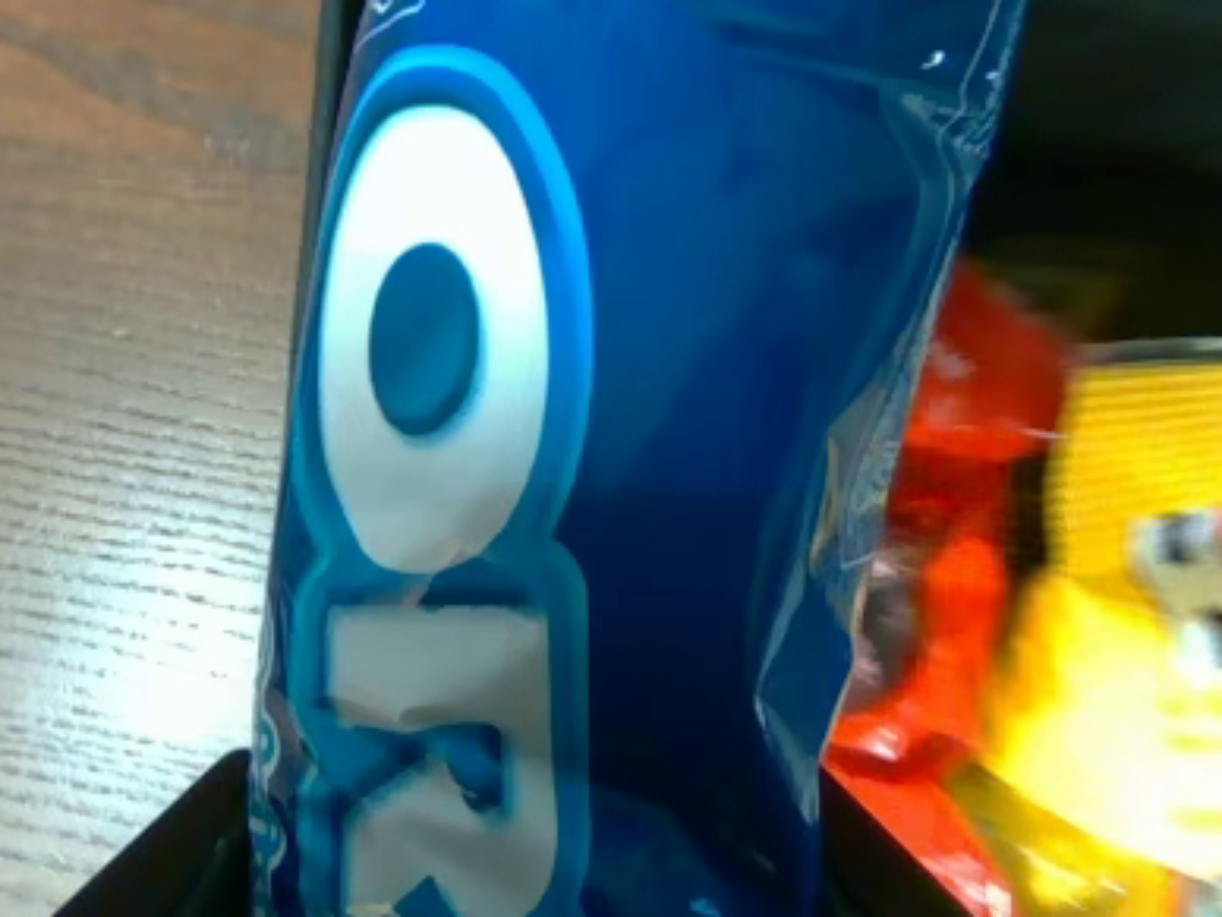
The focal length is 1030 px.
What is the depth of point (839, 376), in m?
0.064
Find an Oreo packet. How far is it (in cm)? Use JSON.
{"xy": [678, 70], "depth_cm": 6.2}
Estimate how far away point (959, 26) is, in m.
0.064
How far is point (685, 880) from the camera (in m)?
0.064
